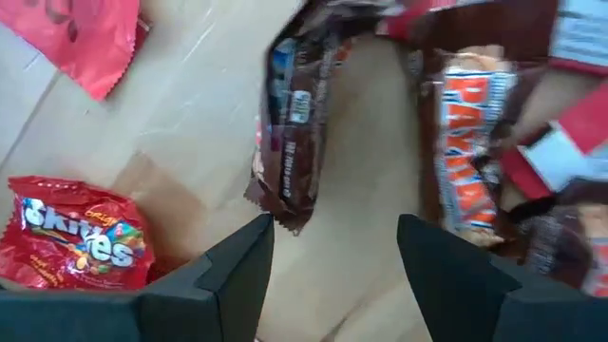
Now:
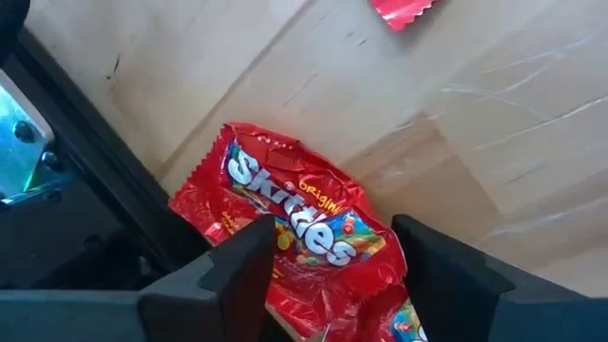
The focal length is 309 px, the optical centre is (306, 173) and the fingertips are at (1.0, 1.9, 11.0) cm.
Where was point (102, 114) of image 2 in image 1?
out of view
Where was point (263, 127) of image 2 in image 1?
[44, 176]
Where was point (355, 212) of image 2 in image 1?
[123, 220]
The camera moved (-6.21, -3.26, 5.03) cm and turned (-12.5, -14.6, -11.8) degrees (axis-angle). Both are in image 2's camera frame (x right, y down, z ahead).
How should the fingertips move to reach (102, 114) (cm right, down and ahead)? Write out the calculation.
Match in image 1: out of view, so can't triangulate
Depth ≈ 13.3 cm
Right of the camera = (x - centre x) * depth / focal length = (102 - 306) * 13.3 / 309 = -8.8 cm
Down from the camera = (y - centre y) * depth / focal length = (114 - 173) * 13.3 / 309 = -2.5 cm
From the fingertips = (right, down, depth) - fingertips = (-8.8, -2.5, 13.3) - (1.0, 1.9, 11.0) = (-9.8, -4.4, 2.3) cm
Between the fingers? no
